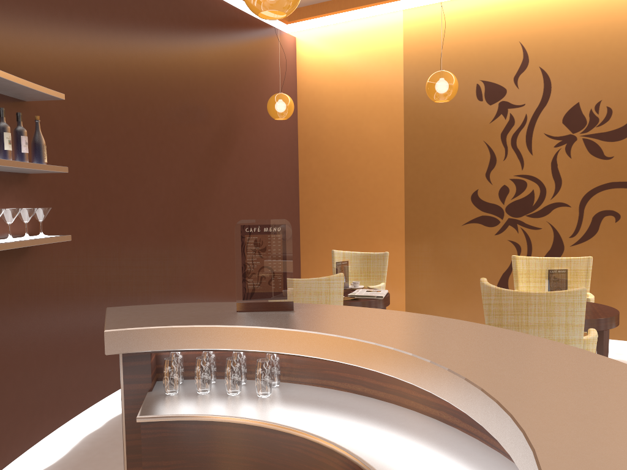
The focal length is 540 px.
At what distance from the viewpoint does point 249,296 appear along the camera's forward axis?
2457 millimetres

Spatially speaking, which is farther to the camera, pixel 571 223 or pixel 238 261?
pixel 571 223

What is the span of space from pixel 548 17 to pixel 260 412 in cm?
548

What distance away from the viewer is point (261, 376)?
2117 millimetres

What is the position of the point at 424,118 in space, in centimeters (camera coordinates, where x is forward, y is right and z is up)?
(649, 132, 139)

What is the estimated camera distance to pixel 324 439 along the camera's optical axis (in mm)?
1756

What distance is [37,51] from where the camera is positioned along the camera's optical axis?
11.4 ft

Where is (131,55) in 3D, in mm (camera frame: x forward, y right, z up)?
(4567, -1527, 1511)

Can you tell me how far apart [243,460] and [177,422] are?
0.28 m

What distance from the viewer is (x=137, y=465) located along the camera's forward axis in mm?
2250

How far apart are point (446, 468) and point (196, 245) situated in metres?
4.30

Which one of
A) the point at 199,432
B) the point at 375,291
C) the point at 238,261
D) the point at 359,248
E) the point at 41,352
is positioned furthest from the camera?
the point at 359,248

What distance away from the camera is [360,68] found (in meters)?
6.86

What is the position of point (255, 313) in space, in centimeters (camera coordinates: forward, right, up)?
(240, -26, -35)

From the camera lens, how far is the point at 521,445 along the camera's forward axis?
115cm

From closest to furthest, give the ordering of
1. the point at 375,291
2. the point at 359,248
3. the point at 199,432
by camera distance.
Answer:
1. the point at 199,432
2. the point at 375,291
3. the point at 359,248

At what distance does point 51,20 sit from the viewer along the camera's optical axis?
11.9 feet

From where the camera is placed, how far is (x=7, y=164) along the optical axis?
109 inches

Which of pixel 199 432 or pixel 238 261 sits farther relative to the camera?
pixel 238 261

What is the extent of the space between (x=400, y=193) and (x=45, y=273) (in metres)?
4.31

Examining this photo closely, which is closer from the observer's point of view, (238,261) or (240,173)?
(238,261)

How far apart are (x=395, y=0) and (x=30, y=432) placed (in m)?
5.50

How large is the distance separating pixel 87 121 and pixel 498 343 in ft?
11.1
